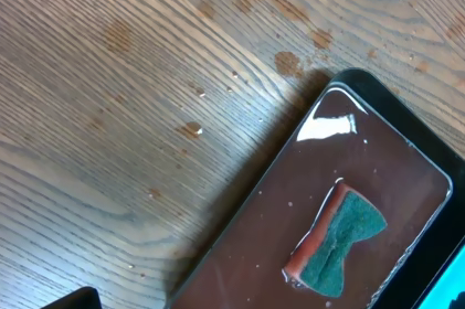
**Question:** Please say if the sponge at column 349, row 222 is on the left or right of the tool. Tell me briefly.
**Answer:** Relative to the gripper, the sponge at column 349, row 222 is on the right.

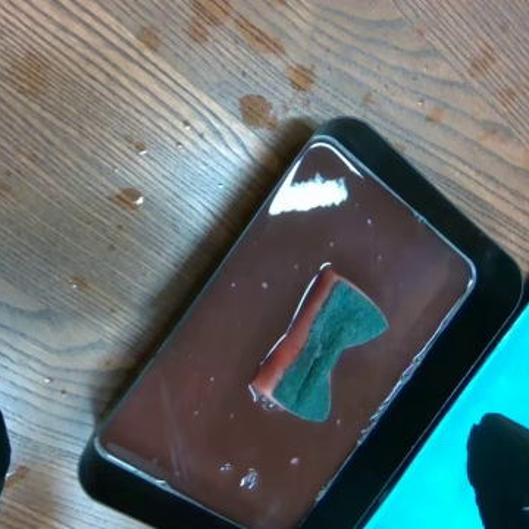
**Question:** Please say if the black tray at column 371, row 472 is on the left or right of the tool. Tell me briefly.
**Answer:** Relative to the gripper, the black tray at column 371, row 472 is on the right.

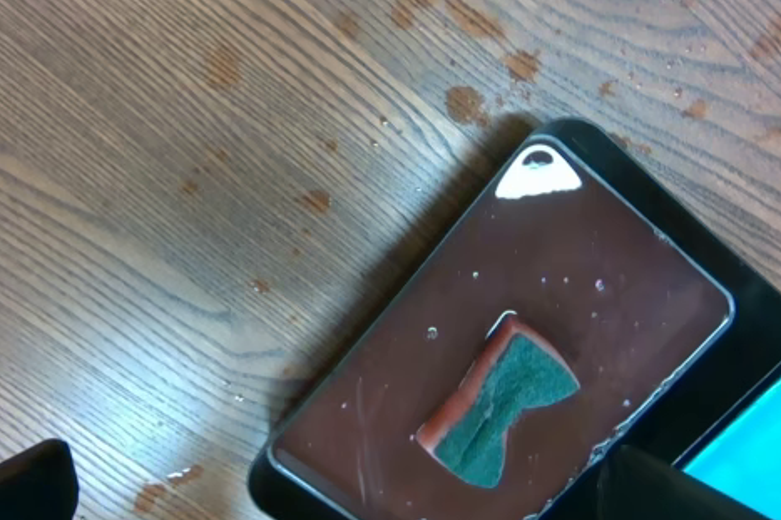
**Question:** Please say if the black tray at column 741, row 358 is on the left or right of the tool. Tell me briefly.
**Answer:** Relative to the gripper, the black tray at column 741, row 358 is on the right.

